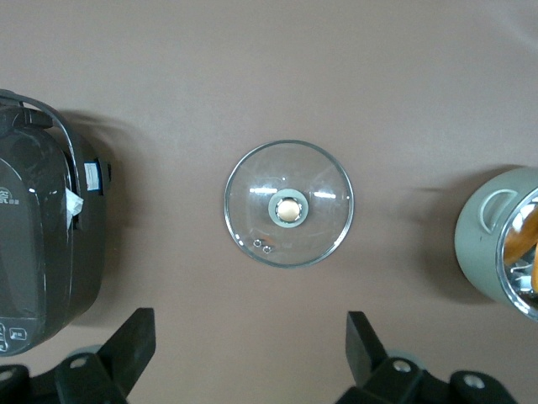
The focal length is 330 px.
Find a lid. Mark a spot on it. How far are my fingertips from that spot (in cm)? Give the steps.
Where the fingertips would meet: at (251, 329), depth ≈ 16.4 cm
Lid: at (252, 181), depth ≈ 60.8 cm
Ahead = object depth − fingertip depth = 60.8 − 16.4 = 44.4 cm
Right of the fingertips ≈ -2.5 cm
Down from the fingertips ≈ -10.7 cm
Distance = √(ahead² + right² + down²) = √(44.4² + (-2.5)² + (-10.7)²) = 45.7 cm
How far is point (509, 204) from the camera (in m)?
0.477
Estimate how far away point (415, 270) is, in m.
0.622
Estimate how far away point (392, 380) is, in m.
0.098
